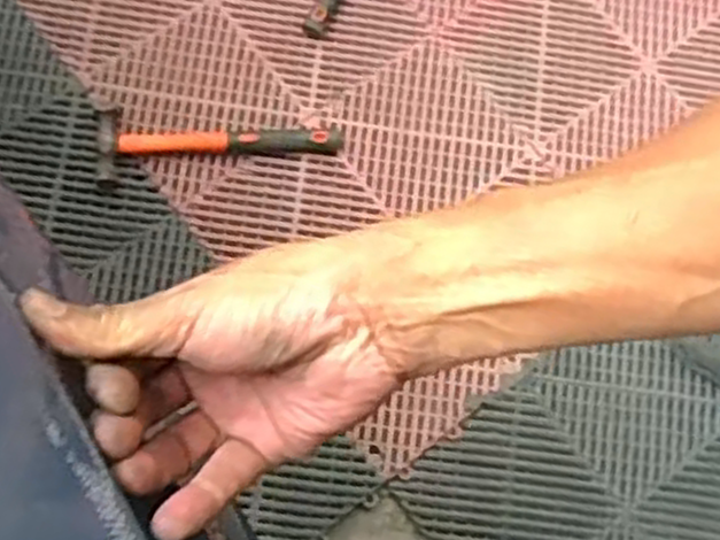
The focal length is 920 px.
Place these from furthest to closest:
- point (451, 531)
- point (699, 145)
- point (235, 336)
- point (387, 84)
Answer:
point (387, 84), point (451, 531), point (235, 336), point (699, 145)

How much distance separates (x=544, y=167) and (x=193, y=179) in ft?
1.420

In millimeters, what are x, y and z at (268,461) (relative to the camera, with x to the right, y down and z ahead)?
(-37, 77, 368)

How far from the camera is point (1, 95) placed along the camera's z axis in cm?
111.8

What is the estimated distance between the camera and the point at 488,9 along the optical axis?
1.210 meters

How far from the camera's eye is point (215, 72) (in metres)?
1.154

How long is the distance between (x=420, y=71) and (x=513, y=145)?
152mm

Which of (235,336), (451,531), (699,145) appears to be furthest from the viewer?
(451,531)

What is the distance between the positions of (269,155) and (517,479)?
482 mm

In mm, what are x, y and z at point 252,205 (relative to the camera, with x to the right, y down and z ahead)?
(-132, -79, 1121)

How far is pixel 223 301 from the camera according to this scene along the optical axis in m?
0.338

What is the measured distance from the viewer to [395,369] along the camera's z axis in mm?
344

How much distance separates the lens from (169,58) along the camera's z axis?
1157mm

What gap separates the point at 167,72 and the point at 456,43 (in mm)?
371

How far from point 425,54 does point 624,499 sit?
0.595 m

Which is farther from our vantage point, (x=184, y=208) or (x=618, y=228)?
(x=184, y=208)

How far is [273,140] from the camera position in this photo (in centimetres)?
110.7

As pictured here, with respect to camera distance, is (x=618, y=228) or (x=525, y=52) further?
(x=525, y=52)

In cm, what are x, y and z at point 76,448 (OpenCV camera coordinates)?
(-9.8, 6.2, 31.5)

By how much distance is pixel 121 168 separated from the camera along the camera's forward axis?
109.8cm

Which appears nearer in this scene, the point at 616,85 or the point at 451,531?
the point at 451,531

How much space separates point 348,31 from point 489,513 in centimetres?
61.8

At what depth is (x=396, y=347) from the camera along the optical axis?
1.120 feet
